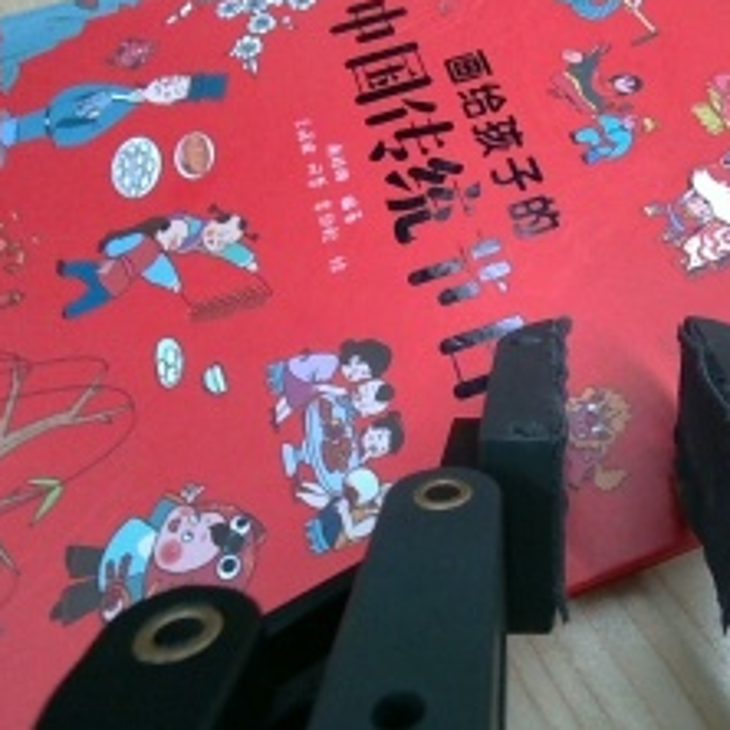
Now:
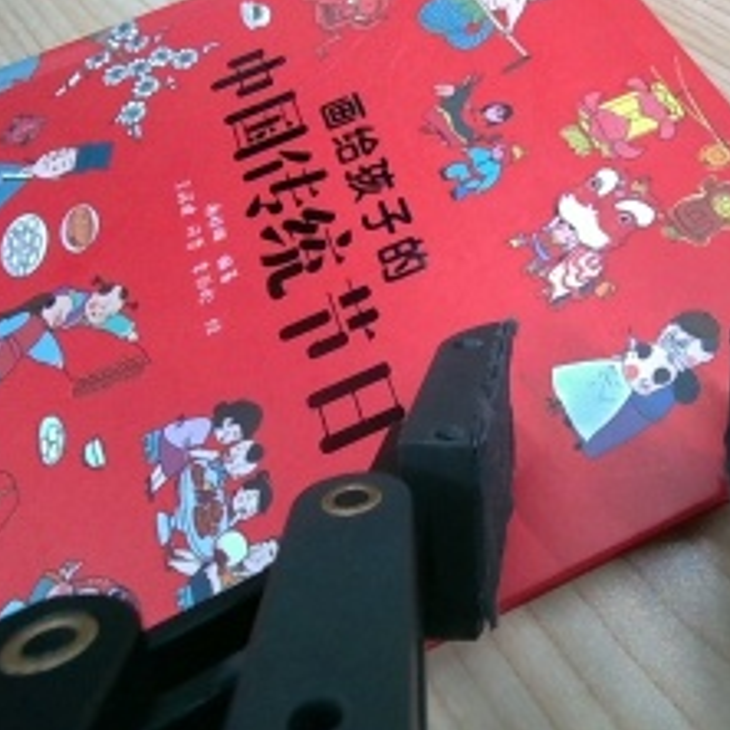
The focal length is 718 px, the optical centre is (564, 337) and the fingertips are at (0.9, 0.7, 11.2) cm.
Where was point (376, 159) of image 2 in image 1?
[504, 117]
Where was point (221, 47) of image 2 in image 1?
out of view
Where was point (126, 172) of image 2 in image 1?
[242, 105]
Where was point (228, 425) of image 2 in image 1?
[356, 363]
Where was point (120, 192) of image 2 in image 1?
[236, 124]
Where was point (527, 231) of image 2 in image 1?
[662, 201]
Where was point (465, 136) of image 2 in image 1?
[594, 103]
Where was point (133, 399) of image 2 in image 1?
[254, 329]
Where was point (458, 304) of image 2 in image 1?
[593, 265]
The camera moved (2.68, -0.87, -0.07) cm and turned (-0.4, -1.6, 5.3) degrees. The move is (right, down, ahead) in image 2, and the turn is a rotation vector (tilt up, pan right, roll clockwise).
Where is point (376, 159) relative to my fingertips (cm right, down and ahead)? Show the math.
In image 1: (504, 117)
Lens distortion: small
Corrected for the turn = (504, 117) rotated by (0.4, 1.6, -5.3) degrees = (504, 118)
Parallax in x = 504 - 376 = 128 px
Pixels from centre = 504 - 564 = -60 px
Depth = (focal length * move right - pixels from centre * move ahead) / parallax = (718 * 2.68 - (-60) * (-0.07)) / 128 = (1924.24 - 4.2) / 128 = 1920.04 / 128 = 15.0 cm
Right of the camera = (x - centre x) * depth / focal length = (376 - 564) * 15.0 / 718 = -3.9 cm
Down from the camera = (y - centre y) * depth / focal length = (159 - 337) * 15.0 / 718 = -3.7 cm
Offset = (right, down, depth) - fingertips = (-3.9, -3.7, 15.0) - (0.9, 0.7, 11.2) = (-4.8, -4.4, 3.8) cm
Between the fingers? no
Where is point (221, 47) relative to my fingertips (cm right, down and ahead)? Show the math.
In image 1: out of view, so can't triangulate
Estimated depth ≈ 17.4 cm
Right of the camera = (x - centre x) * depth / focal length = (221 - 564) * 17.4 / 718 = -8.3 cm
Down from the camera = (y - centre y) * depth / focal length = (47 - 337) * 17.4 / 718 = -7.0 cm
Offset = (right, down, depth) - fingertips = (-8.3, -7.0, 17.4) - (0.9, 0.7, 11.2) = (-9.2, -7.7, 6.2) cm
Between the fingers? no
